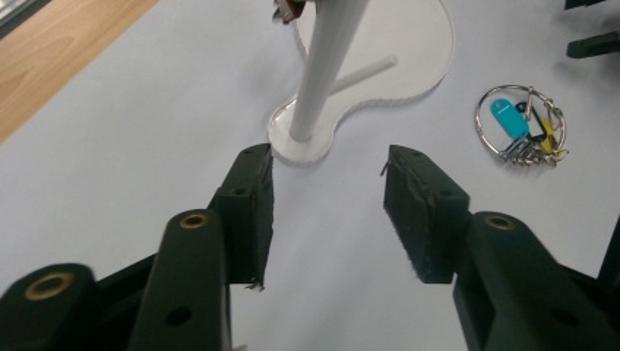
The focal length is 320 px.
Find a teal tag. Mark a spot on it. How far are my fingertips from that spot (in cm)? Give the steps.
Where the fingertips would meet: pixel (338, 181), depth ≈ 11.2 cm
Teal tag: pixel (509, 117), depth ≈ 33.0 cm
Ahead = object depth − fingertip depth = 33.0 − 11.2 = 21.8 cm
Right of the fingertips ≈ 19.9 cm
Down from the fingertips ≈ -6.3 cm
Straight-line distance = √(ahead² + right² + down²) = √(21.8² + 19.9² + (-6.3)²) = 30.2 cm
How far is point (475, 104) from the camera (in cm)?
33.2
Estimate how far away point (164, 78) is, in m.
0.28
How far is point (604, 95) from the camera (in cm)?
36.3
